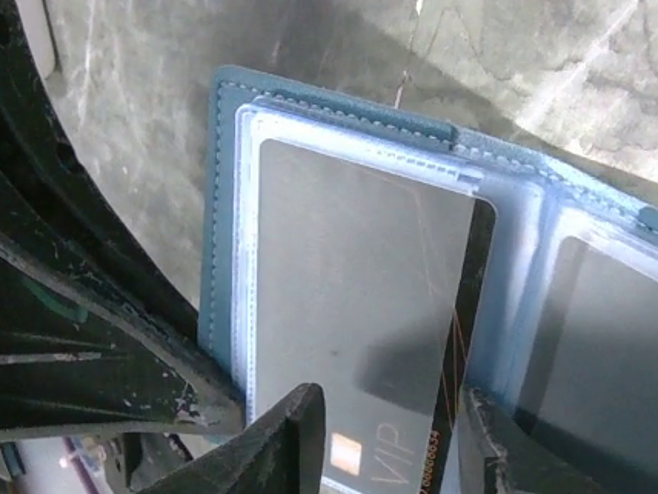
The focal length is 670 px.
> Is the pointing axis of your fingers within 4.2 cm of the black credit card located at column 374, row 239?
Yes
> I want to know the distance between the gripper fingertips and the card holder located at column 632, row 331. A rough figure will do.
6 cm
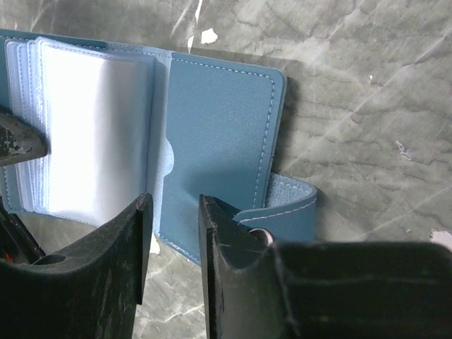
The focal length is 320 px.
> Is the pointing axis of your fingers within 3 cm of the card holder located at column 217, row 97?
No
